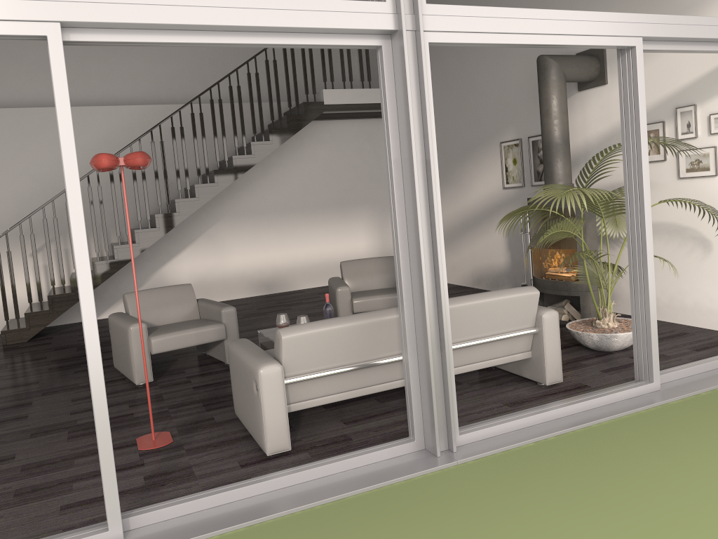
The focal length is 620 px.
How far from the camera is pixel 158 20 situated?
266 centimetres

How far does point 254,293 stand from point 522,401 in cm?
633

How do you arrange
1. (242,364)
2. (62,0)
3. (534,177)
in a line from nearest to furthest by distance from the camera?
(62,0)
(242,364)
(534,177)

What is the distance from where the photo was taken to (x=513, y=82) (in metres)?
7.41

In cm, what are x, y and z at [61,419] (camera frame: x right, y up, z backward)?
(-216, -126, -450)

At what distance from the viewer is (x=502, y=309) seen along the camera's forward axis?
13.3 feet

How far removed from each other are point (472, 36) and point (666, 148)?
315 centimetres

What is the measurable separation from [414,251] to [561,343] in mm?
2701

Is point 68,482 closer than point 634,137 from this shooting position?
Yes

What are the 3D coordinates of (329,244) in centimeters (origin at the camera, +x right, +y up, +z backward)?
(-48, 1, -1022)

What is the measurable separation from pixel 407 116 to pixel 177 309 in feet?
11.9

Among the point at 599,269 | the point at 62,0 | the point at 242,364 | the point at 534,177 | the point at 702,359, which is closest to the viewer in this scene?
the point at 62,0

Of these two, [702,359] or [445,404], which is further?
[702,359]

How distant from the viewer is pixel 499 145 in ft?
25.6

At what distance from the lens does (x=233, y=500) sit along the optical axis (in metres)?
2.96

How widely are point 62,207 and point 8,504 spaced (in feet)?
20.4

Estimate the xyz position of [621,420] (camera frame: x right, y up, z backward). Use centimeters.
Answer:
(151, -100, -356)

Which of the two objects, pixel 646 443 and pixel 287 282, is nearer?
pixel 646 443

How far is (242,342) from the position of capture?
401 centimetres

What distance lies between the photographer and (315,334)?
11.5ft

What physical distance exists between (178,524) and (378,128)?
27.7 ft

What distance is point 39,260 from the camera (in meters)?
8.54

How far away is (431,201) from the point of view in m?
3.20
